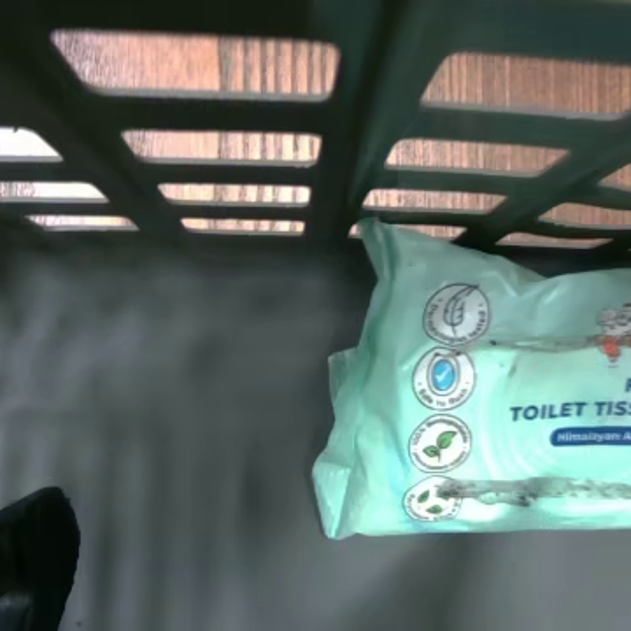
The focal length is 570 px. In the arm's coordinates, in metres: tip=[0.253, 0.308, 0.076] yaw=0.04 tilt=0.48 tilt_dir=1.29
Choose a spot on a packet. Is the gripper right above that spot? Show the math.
Packet: at (542, 397)
Spot straight below the gripper: (342, 457)
Error right in the image ≈ 0.044 m
Error up in the image ≈ 0.015 m
Image right, in the arm's axes = (cos(yaw), sin(yaw)) = (cos(0.04), sin(0.04)) = (0.999, 0.040)
Image up, in the arm's axes = (-sin(yaw), cos(yaw)) = (-0.040, 0.999)
Move = error right * image right + error up * image up = 0.044 * (0.999, 0.040) + 0.015 * (-0.040, 0.999) = (0.043, 0.017) m
New position = tip + move = (0.253, 0.308) + (0.043, 0.017) = (0.296, 0.325) m
Distance to move = sqrt(0.043^2 + 0.017^2) = 0.046 m
Lined up (within 0.02 m)? 0.046 >= 0.02, so no
